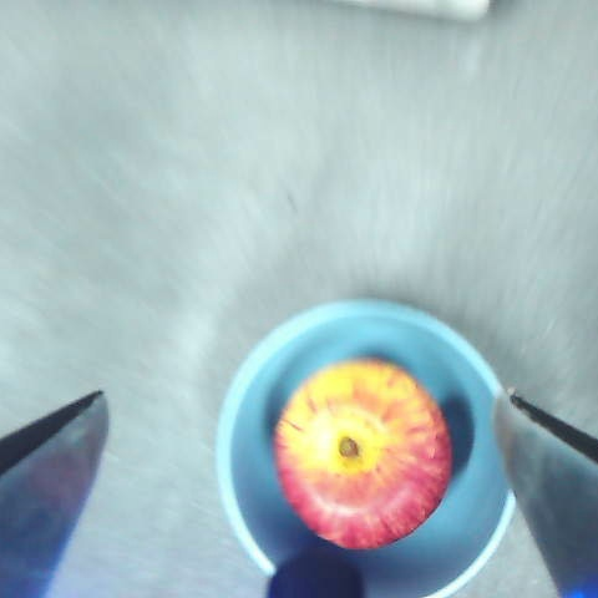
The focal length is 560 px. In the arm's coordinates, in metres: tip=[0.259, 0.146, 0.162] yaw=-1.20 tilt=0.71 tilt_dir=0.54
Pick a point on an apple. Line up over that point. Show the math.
Apple: at (363, 447)
Spot straight below the gripper: (338, 438)
Error right in the image ≈ 0.010 m
Error up in the image ≈ -0.003 m
Image right, in the arm's axes = (cos(yaw), sin(yaw)) = (cos(-1.20), sin(-1.20)) = (0.362, -0.932)
Image up, in the arm's axes = (-sin(yaw), cos(yaw)) = (0.932, 0.362)
Move = error right * image right + error up * image up = 0.010 * (0.362, -0.932) + (-0.003) * (0.932, 0.362) = (0.001, -0.010) m
Target = tip + move = (0.259, 0.146) + (0.001, -0.010) = (0.260, 0.136) m
Distance to move = sqrt(0.001^2 + (-0.010)^2) = 0.010 m
Lined up before the move (within 0.02 m)? 0.010 < 0.02, so yes
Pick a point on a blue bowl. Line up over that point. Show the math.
Blue bowl: at (429, 563)
Spot straight below the gripper: (338, 438)
Error right in the image ≈ 0.034 m
Error up in the image ≈ -0.047 m
Image right, in the arm's axes = (cos(yaw), sin(yaw)) = (cos(-1.20), sin(-1.20)) = (0.362, -0.932)
Image up, in the arm's axes = (-sin(yaw), cos(yaw)) = (0.932, 0.362)
Move = error right * image right + error up * image up = 0.034 * (0.362, -0.932) + (-0.047) * (0.932, 0.362) = (-0.031, -0.049) m
Target = tip + move = (0.259, 0.146) + (-0.031, -0.049) = (0.228, 0.097) m
Distance to move = sqrt((-0.031)^2 + (-0.049)^2) = 0.058 m
Lined up before the move (within 0.02 m)? 0.058 >= 0.02, so no
